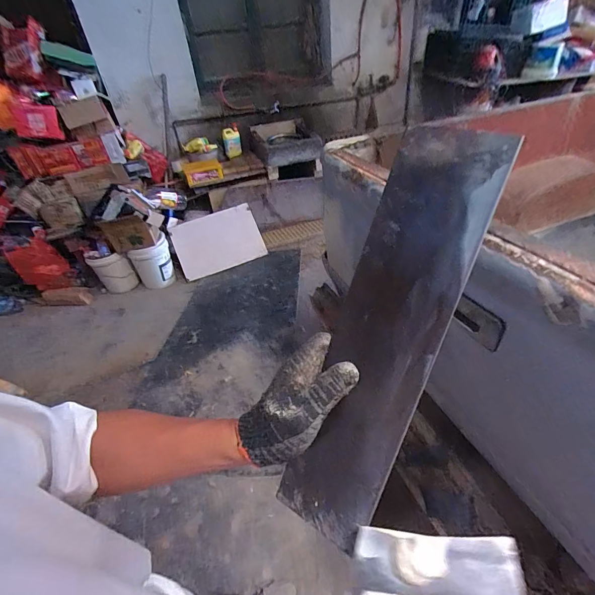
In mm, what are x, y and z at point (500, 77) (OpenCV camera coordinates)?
(1115, -1209, 1914)

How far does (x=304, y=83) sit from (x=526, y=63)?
1.21 m

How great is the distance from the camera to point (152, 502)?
127.6cm

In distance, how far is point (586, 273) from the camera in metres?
0.46

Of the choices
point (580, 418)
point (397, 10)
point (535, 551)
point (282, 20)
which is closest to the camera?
point (580, 418)

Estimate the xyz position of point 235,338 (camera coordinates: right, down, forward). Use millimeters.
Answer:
(-338, 220, 1896)

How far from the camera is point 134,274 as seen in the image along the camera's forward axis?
192.7 centimetres

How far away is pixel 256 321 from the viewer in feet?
6.51

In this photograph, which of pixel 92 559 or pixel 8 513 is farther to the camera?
pixel 92 559

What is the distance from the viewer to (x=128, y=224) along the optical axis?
170.2 cm

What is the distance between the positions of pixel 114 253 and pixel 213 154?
2.511 ft

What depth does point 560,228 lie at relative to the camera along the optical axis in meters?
1.32

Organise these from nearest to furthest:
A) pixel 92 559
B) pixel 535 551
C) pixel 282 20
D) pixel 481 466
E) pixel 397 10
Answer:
pixel 92 559 < pixel 535 551 < pixel 481 466 < pixel 282 20 < pixel 397 10

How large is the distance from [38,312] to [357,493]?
6.314 ft

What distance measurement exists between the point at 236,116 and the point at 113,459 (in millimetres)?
1892

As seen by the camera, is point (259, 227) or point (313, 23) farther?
point (259, 227)

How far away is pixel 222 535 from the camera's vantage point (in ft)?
4.03

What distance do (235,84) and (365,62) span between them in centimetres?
83.5

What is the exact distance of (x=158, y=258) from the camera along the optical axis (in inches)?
75.32

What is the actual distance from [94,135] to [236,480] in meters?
1.49

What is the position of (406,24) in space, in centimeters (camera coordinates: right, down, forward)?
(61.9, -154.5, 197.2)

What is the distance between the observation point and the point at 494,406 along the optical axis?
27.98 inches

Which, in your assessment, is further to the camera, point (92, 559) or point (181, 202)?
point (181, 202)
